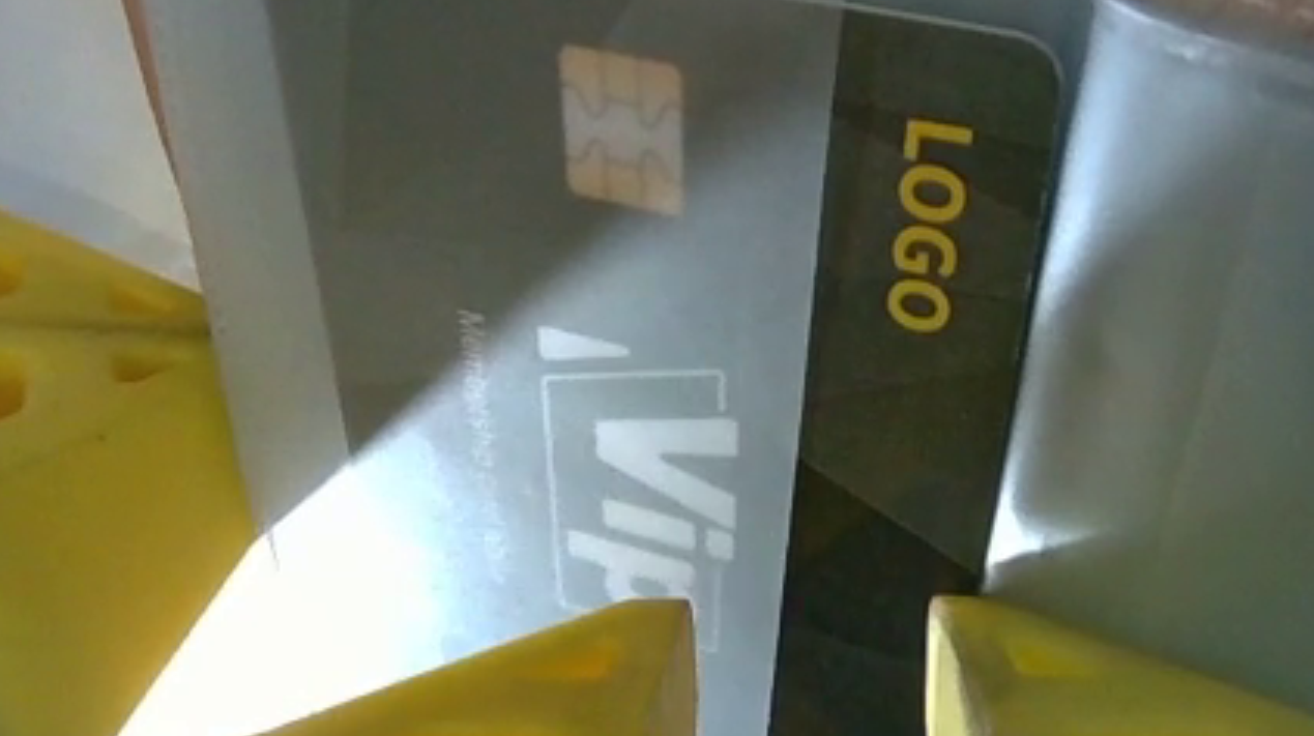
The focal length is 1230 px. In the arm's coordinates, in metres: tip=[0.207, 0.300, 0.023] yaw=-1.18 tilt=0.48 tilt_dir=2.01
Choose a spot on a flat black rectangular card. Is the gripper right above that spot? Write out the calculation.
Flat black rectangular card: pixel (930, 476)
Spot straight below the gripper: (829, 640)
Error right in the picture ≈ 0.007 m
Error up in the picture ≈ 0.018 m
Picture right, in the arm's axes = (cos(yaw), sin(yaw)) = (cos(-1.18), sin(-1.18)) = (0.381, -0.925)
Picture up, in the arm's axes = (-sin(yaw), cos(yaw)) = (0.925, 0.381)
Move = error right * picture right + error up * picture up = 0.007 * (0.381, -0.925) + 0.018 * (0.925, 0.381) = (0.019, 0.000) m
Goal = tip + move = (0.207, 0.300) + (0.019, 0.000) = (0.226, 0.300) m
Length of the move = sqrt(0.019^2 + 0.000^2) = 0.019 m
Lined up (within 0.02 m)? 0.019 < 0.02, so yes
